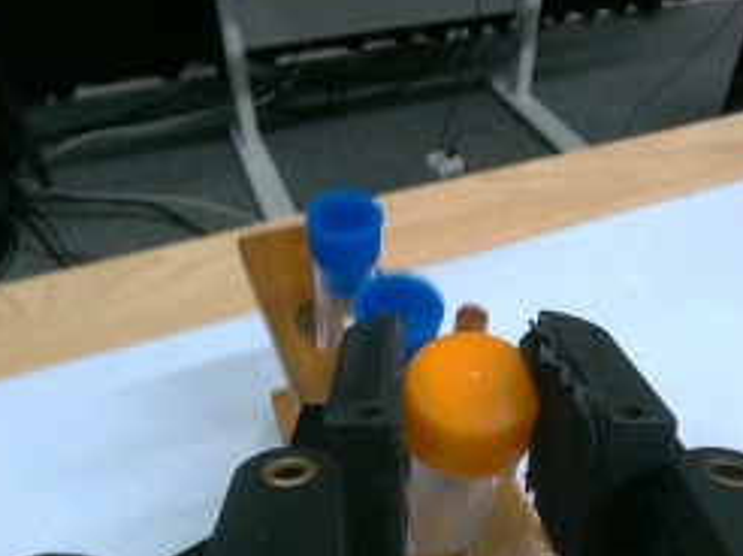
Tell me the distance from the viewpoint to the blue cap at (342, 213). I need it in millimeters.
about 142 mm
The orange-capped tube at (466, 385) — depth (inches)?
about 3.6 in
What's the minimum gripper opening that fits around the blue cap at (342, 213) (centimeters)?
about 1.5 cm
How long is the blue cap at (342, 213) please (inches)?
about 0.9 in
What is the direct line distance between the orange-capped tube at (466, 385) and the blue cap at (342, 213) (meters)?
about 0.065 m
